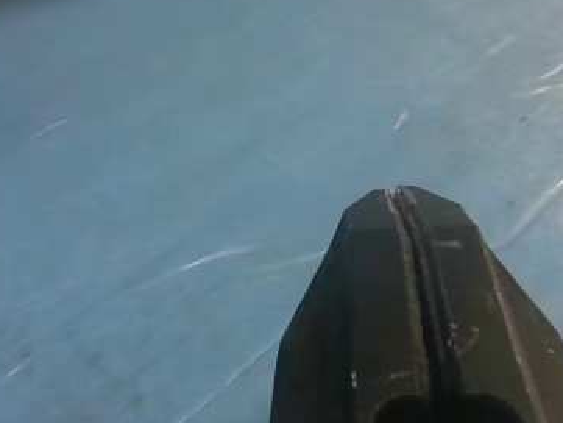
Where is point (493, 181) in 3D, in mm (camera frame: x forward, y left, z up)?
(209, -74, 10)

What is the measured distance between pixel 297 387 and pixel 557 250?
14.6 centimetres

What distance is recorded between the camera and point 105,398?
153 mm

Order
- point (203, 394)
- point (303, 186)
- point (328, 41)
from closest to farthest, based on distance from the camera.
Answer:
point (203, 394)
point (303, 186)
point (328, 41)

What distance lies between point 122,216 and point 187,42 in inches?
4.18

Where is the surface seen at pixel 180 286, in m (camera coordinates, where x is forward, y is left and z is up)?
(0.177, 0.028, -0.021)

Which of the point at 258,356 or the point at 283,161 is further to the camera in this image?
the point at 283,161

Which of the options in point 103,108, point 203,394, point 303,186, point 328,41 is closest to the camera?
point 203,394

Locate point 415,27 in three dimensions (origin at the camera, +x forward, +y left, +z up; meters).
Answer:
(0.288, -0.065, 0.089)

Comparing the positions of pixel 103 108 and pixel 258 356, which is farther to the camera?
pixel 103 108

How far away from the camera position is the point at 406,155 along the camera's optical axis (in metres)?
0.219

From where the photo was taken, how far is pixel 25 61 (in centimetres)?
25.5

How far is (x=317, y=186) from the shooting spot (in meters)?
0.206

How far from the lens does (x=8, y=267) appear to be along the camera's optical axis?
180 mm

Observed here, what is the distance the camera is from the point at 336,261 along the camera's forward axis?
0.079m

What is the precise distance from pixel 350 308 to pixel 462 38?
9.65 inches

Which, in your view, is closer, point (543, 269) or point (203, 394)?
point (203, 394)

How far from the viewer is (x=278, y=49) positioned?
0.269 m

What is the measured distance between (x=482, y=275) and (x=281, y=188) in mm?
136

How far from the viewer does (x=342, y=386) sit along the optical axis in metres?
0.064

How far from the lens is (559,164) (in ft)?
0.712

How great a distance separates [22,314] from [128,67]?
0.395ft

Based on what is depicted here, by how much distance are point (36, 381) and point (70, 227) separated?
0.168 ft
